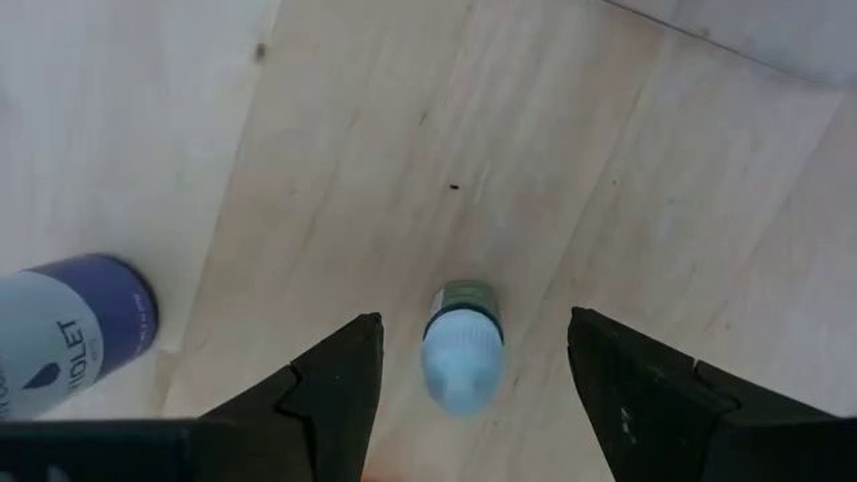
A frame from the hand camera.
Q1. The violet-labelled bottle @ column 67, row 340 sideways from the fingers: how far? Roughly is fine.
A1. left: 9 cm

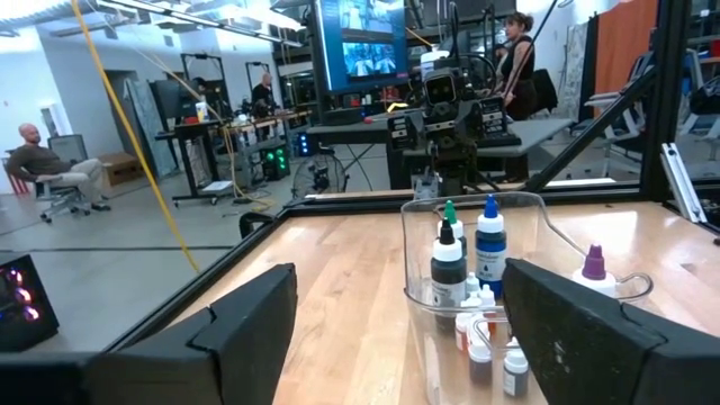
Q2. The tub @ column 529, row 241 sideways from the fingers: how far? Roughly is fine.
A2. right: 20 cm

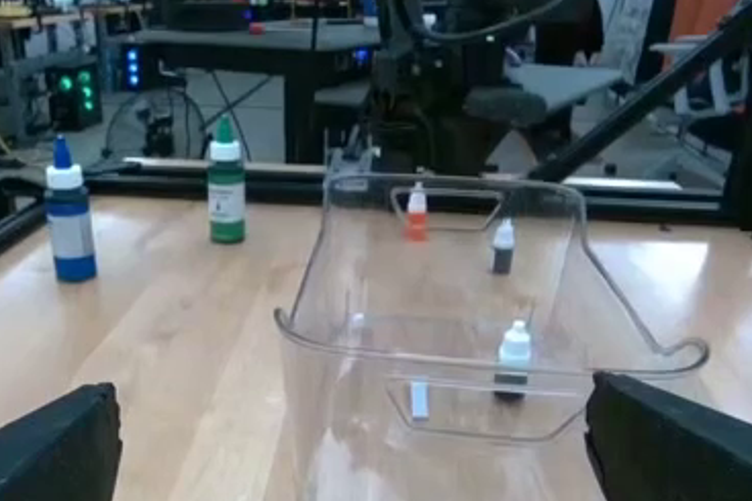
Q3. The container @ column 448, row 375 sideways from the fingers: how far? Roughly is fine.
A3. right: 5 cm

